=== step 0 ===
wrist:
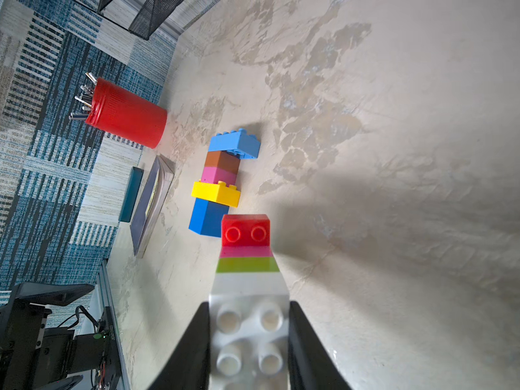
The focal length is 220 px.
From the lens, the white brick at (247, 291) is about eighty-nine millimetres away.
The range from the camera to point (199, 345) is seventy-one millimetres.
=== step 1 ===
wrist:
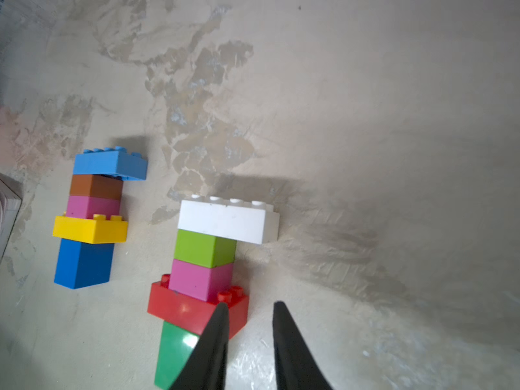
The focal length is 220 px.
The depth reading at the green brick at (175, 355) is one hundred forty-four millimetres.
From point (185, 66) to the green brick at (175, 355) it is two hundred thirty-three millimetres.
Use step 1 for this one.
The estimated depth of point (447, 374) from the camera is one hundred eighteen millimetres.
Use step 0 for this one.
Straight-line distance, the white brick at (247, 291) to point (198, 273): two hundred twenty-eight millimetres.
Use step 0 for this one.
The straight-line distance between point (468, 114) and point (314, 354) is one hundred fifty-three millimetres.
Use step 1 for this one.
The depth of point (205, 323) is one hundred thirty-seven millimetres.
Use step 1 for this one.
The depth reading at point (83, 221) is one hundred ninety-two millimetres.
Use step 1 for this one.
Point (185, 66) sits two hundred eighteen millimetres from the camera.
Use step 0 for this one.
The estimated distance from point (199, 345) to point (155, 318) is three hundred forty-eight millimetres.
